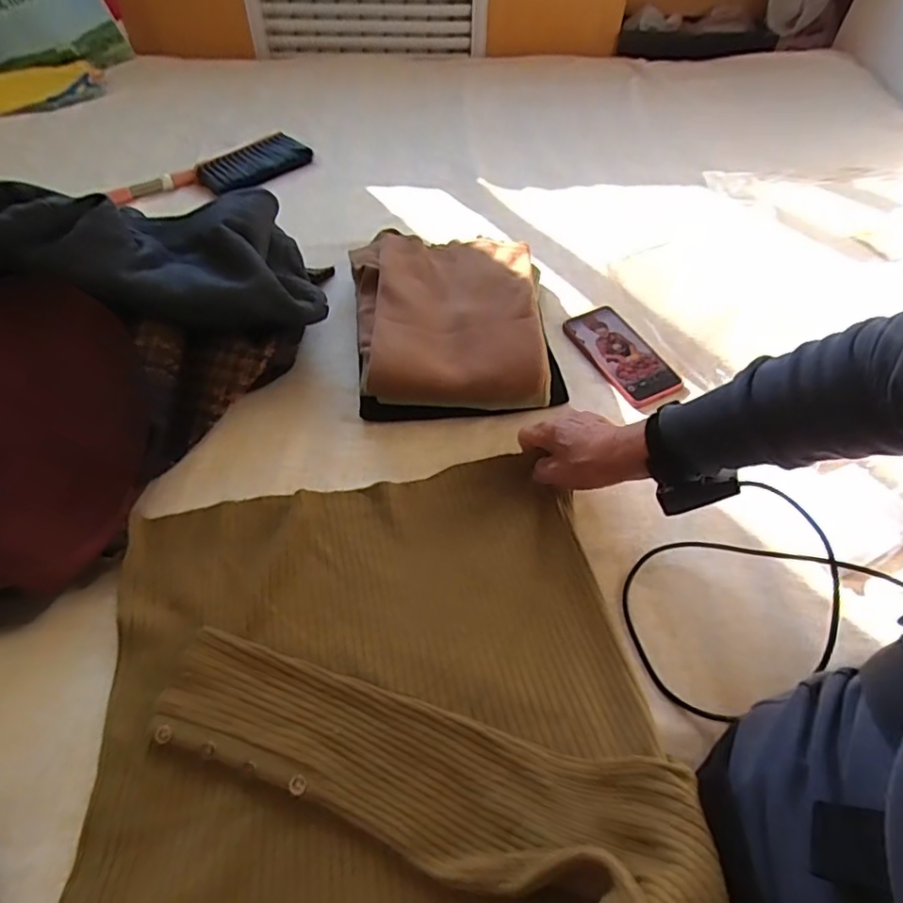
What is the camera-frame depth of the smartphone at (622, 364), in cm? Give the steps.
Edges: (579, 315), (663, 400)
True span across the view ≈ 15.6 cm
Span in the image = √((663 − 579)² + (400 − 315)²) = 120 px
Focal length ≈ 570 px
Depth = focal length × true span / span in the image = 570 × 15.6 / 120 = 74.1 cm
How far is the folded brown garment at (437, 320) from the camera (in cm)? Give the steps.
Edges: (357, 322), (543, 322)
True span across the view ≈ 23.8 cm
Span in the image = 543 − 357 = 186 px
Depth = focal length × true span / span in the image = 570 × 23.8 / 186 = 72.9 cm
